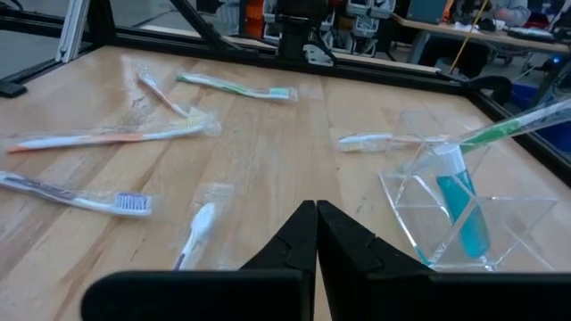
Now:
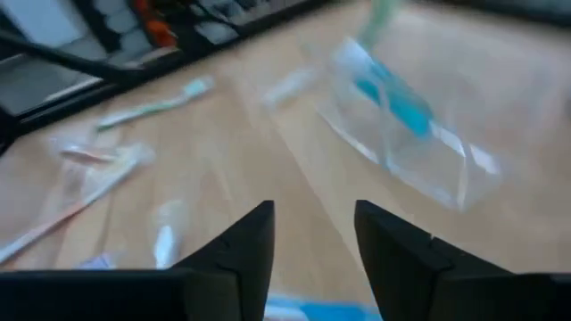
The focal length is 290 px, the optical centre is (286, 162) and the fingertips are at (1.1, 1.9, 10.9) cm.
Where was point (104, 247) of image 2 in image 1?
[143, 187]
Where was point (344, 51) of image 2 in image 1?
[447, 151]
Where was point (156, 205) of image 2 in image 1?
[205, 177]
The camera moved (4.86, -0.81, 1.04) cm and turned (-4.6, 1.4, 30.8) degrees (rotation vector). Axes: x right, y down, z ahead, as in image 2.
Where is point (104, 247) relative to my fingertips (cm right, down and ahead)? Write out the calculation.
Same point in image 1: (143, 187)
Lens distortion: small
With the camera's turn undone = (143, 187) rotated by (4.6, -1.4, -30.8) degrees = (163, 236)
Shift in x = 163 - 104 = 59 px
Pixels from centre = 163 - 286 = -123 px
Depth = (focal length × move right - pixels from centre × move ahead) / shift = (290 × 4.86 - (-123) × 1.04) / 59 = (1409.4 - (-127.92)) / 59 = 1537.32 / 59 = 26.1 cm
Right of the camera = (x - centre x) × depth / focal length = (104 - 286) × 26.1 / 290 = -16.4 cm
Down from the camera = (y - centre y) × depth / focal length = (247 - 162) × 26.1 / 290 = 7.7 cm
Offset = (right, down, depth) - fingertips = (-16.4, 7.7, 26.1) - (1.1, 1.9, 10.9) = (-17.5, 5.8, 15.2) cm
Is that point where the fingertips would close? no
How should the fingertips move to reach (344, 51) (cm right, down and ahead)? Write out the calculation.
Same point in image 1: (447, 151)
Lens distortion: small
With the camera's turn undone = (447, 151) rotated by (4.6, -1.4, -30.8) degrees = (406, 49)
Shift in x = 406 - 344 = 62 px
Pixels from centre = 406 - 286 = 120 px
Depth = (focal length × move right - pixels from centre × move ahead) / shift = (290 × 4.86 - 120 × 1.04) / 62 = (1409.4 - 124.8) / 62 = 1284.6 / 62 = 20.7 cm
Right of the camera = (x - centre x) × depth / focal length = (344 - 286) × 20.7 / 290 = 4.1 cm
Down from the camera = (y - centre y) × depth / focal length = (51 - 162) × 20.7 / 290 = -7.9 cm
Offset = (right, down, depth) - fingertips = (4.1, -7.9, 20.7) - (1.1, 1.9, 10.9) = (3.0, -9.8, 9.8) cm
Is that point where the fingertips would close? no
